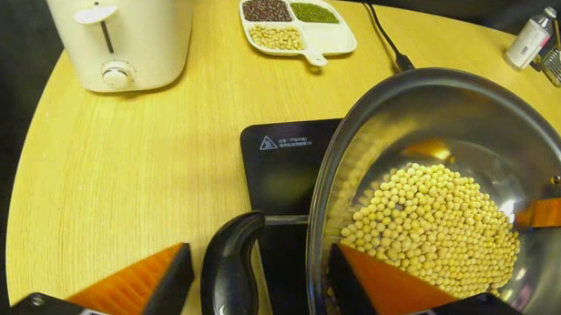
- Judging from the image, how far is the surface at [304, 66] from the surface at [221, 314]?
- 315 mm.
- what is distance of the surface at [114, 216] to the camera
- 211 mm.
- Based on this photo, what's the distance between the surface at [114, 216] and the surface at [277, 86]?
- 226 mm.
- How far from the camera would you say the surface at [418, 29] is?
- 456 mm.
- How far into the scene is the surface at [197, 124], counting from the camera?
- 273 mm.
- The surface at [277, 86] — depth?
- 316 mm.
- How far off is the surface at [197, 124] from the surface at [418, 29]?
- 455 mm.
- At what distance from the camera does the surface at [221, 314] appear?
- 110 mm.
